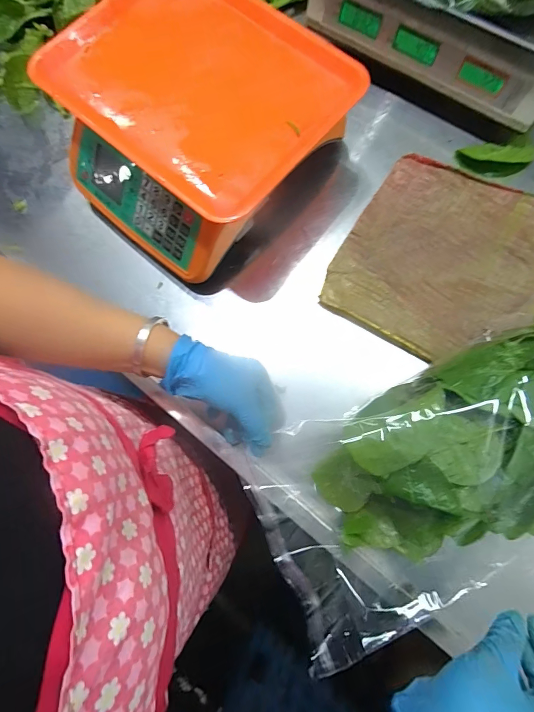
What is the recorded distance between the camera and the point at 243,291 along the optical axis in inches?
18.13

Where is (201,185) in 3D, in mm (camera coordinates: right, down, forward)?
(-65, -175, 366)

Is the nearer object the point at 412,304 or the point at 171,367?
the point at 171,367

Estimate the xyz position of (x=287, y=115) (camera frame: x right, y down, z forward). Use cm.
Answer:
(2.3, -25.4, 36.9)

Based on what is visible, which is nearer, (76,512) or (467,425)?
(76,512)

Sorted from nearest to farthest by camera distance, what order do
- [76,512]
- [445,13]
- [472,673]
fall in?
1. [76,512]
2. [472,673]
3. [445,13]

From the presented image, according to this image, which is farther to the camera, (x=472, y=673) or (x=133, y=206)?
(x=133, y=206)

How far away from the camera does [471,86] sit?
16.82 inches

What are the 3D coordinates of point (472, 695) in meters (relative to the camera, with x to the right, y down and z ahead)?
(0.138, 0.225, 0.236)

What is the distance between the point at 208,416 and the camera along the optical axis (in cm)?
39.1

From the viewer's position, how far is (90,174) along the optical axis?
0.45 m

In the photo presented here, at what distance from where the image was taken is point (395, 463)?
31.6cm

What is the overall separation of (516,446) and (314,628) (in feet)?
0.79

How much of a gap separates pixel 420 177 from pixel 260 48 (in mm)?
247

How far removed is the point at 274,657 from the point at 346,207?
99.8cm

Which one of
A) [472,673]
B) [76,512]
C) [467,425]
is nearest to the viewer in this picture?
[76,512]

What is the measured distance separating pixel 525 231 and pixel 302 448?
1.298 feet

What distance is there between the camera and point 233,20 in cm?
39.9

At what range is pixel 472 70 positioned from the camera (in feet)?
1.35

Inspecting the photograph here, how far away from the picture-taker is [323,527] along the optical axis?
380 mm

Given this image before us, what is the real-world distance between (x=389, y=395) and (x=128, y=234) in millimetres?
370

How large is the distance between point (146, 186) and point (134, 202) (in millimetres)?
32

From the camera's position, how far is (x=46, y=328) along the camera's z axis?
294 millimetres
